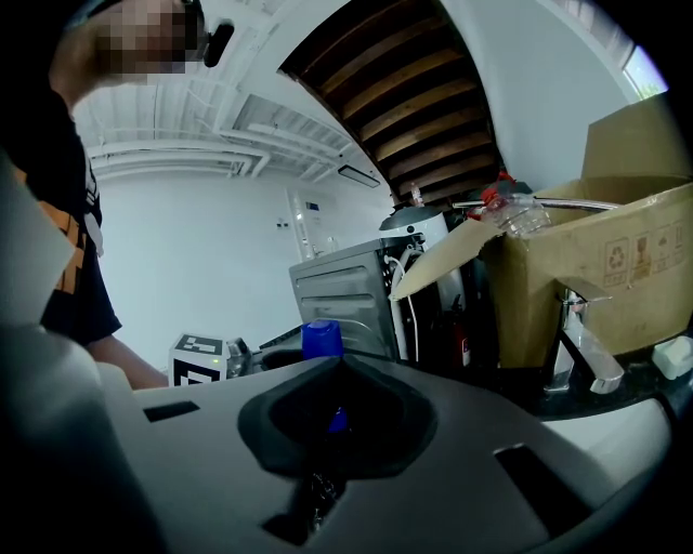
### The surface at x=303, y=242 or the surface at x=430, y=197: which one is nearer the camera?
surface at x=430, y=197

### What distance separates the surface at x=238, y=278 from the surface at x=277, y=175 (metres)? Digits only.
1.7

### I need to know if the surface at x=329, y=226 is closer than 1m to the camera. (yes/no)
no

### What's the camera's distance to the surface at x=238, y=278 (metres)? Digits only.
1.7

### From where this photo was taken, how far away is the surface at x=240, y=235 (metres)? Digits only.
1.8

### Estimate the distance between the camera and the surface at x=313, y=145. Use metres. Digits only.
1.7

